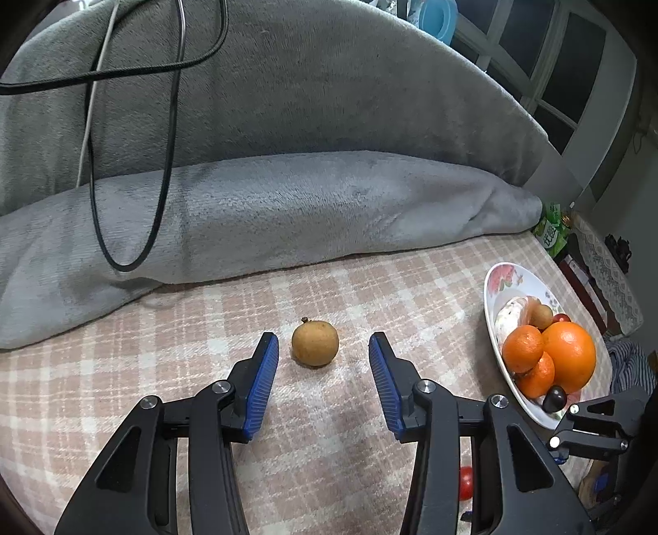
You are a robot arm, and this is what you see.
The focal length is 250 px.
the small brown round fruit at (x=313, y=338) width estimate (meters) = 0.027
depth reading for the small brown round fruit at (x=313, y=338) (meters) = 0.132
